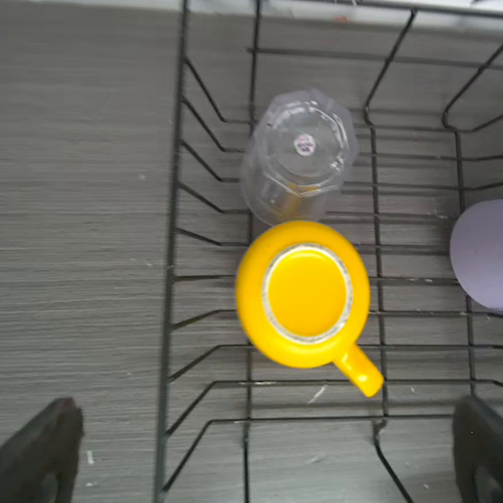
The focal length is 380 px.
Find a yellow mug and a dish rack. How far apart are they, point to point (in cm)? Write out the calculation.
Yellow mug: at (303, 287), depth: about 20.9 cm
Dish rack: at (303, 472), depth: about 30.6 cm
Difference in the image plane: about 15.8 cm
Depth difference = 30.6 - 20.9 = 9.7 cm
Distance = sqrt(difference in the image plane^2 + depth difference^2) = sqrt(15.8^2 + 9.7^2) = 18.5 cm
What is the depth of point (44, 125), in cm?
33.8
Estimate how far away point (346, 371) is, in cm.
22.2
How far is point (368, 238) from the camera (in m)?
0.345
